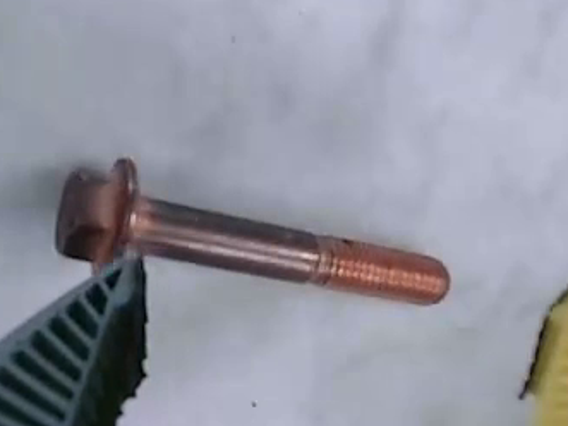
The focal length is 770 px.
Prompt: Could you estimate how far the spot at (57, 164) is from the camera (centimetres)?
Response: 13.4 centimetres

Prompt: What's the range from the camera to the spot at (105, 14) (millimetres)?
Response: 133 millimetres

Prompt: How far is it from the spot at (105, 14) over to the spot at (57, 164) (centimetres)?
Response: 2.8 centimetres

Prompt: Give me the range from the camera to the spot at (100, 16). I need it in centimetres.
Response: 13.3 centimetres

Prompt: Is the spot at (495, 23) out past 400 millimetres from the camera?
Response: No

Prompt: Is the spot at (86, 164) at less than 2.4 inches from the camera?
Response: No

